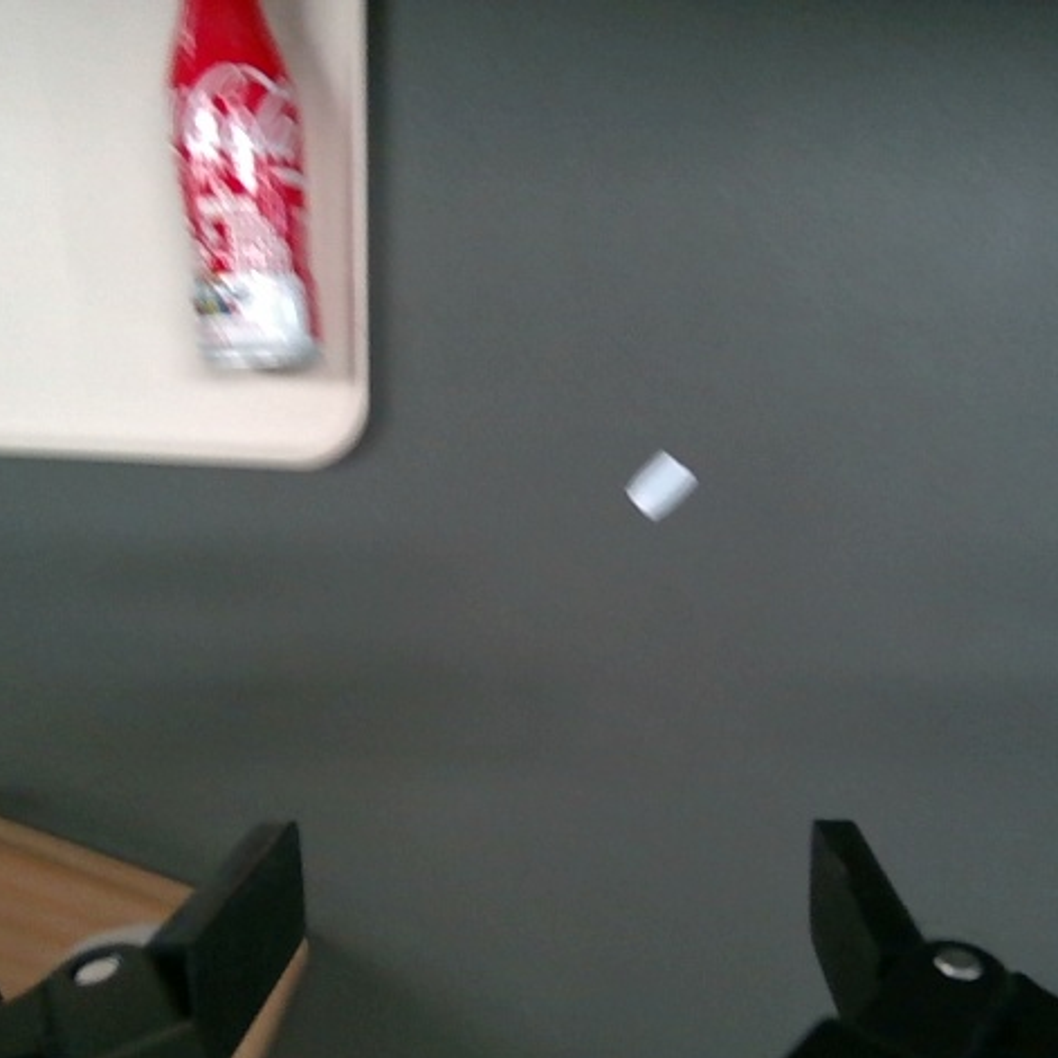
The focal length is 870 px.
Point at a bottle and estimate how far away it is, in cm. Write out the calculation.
Position in the image: (234, 99)
Endpoints: (184, 189), (305, 179)
Size in pixels = √((305 - 184)² + (189 - 179)²) = 121 px
Physical size ≈ 5.0 cm
Depth = focal length · physical size / size in pixels = 870 · 5.0 / 121 = 36.0 cm
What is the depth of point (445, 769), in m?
0.46
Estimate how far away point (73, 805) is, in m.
0.46
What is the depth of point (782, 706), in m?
0.46
